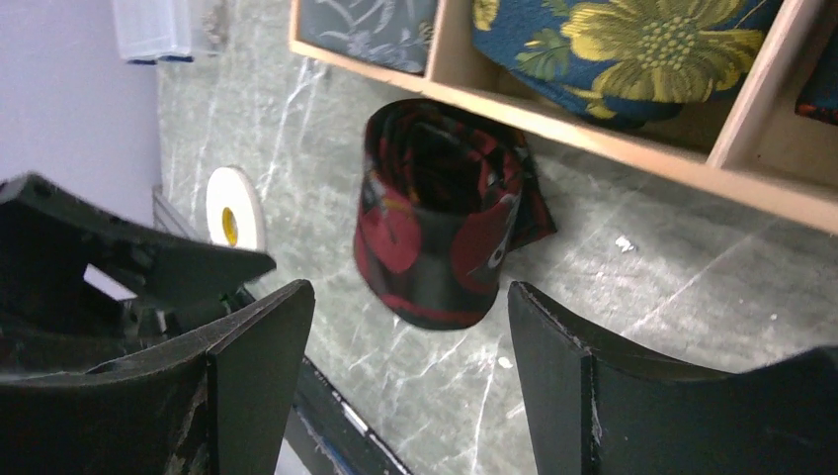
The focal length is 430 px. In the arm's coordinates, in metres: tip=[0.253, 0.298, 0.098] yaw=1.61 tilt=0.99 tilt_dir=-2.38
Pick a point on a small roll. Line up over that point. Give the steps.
Small roll: at (234, 207)
Where the gripper would land: (480, 268)
Offset right in the image ≈ -0.340 m
Offset up in the image ≈ -0.009 m, after correcting for the viewing angle (in raw pixels, the point is above the landing spot)
Image right, in the arm's axes = (cos(yaw), sin(yaw)) = (cos(1.61), sin(1.61)) = (-0.039, 0.999)
Image up, in the arm's axes = (-sin(yaw), cos(yaw)) = (-0.999, -0.039)
Move = offset right × image right + offset up × image up = -0.340 × (-0.039, 0.999) + (-0.009) × (-0.999, -0.039) = (0.022, -0.339) m
New position = tip + move = (0.253, 0.298) + (0.022, -0.339) = (0.275, -0.041) m
Length of the move = √(0.022² + (-0.339)²) = 0.340 m
Lined up before moving (within 0.02 m)? 0.340 ≥ 0.02, so no
